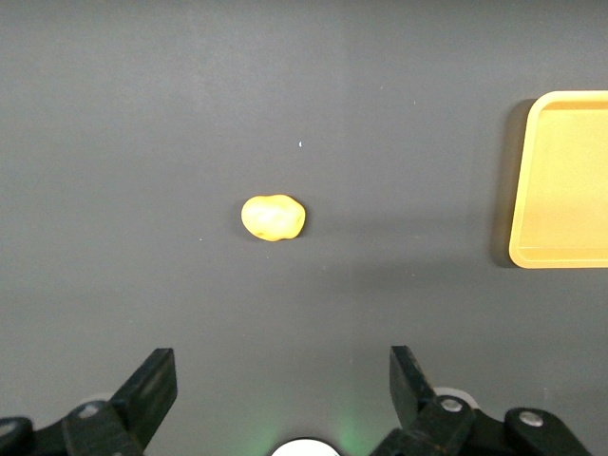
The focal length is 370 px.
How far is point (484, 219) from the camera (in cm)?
58.5
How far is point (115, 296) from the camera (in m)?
0.618
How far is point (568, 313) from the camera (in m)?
0.627
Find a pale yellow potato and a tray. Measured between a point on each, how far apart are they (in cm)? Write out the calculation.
Pale yellow potato: at (273, 218), depth: about 52.6 cm
Tray: at (560, 218), depth: about 58.1 cm
Gap in the image plane: about 45.3 cm
Depth gap = 58.1 - 52.6 = 5.5 cm
Distance = sqrt(gap in the image plane^2 + depth gap^2) = sqrt(45.3^2 + 5.5^2) = 45.6 cm
